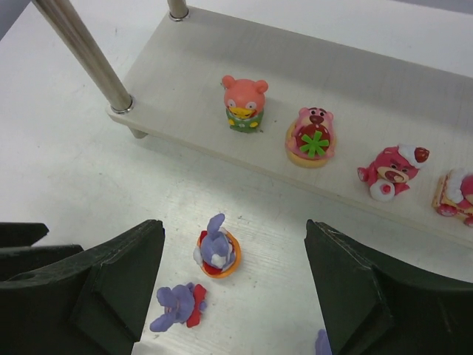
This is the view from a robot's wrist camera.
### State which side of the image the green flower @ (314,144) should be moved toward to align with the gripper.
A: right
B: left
B

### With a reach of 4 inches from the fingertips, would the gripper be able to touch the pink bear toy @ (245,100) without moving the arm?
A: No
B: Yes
A

